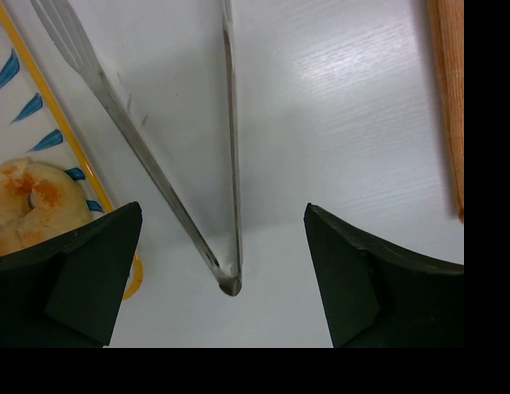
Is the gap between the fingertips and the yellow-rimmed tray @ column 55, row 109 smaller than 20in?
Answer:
Yes
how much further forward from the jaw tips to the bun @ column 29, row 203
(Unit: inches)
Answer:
2.4in
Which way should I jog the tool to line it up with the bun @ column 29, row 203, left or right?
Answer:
Left
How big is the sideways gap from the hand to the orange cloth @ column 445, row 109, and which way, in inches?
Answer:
Right 6.2in
